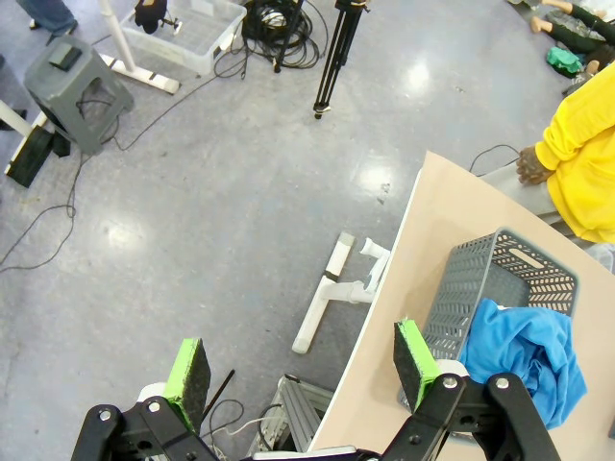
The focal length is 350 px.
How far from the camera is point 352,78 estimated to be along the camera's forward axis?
1.561 m

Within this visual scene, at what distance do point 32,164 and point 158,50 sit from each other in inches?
31.33

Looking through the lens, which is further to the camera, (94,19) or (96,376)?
(94,19)

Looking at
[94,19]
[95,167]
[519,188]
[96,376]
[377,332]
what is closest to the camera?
[377,332]

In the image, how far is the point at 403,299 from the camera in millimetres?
523

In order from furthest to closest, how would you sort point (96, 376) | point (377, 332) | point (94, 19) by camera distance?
point (94, 19) > point (96, 376) > point (377, 332)

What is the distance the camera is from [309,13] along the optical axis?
160.2 centimetres

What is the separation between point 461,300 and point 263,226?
1023 millimetres

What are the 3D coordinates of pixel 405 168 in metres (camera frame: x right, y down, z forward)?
(0.450, -0.302, 1.524)

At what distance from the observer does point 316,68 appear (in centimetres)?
153.8

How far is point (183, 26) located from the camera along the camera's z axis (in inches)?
57.68

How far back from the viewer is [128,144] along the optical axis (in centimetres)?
135.6

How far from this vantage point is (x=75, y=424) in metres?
1.130

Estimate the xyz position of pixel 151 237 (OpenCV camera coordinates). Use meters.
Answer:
(-0.626, 0.012, 1.314)

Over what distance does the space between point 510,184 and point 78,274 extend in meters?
1.642

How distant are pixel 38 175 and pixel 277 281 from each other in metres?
1.229

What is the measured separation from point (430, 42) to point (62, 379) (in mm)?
2529

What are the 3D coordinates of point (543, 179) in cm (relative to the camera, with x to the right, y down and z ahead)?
(62.2, -14.6, 75.7)

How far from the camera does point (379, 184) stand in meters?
1.489

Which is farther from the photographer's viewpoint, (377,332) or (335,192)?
(335,192)

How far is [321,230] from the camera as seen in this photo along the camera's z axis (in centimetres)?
141.9

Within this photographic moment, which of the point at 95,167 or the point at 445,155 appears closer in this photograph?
the point at 95,167

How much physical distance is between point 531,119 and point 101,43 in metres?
2.512
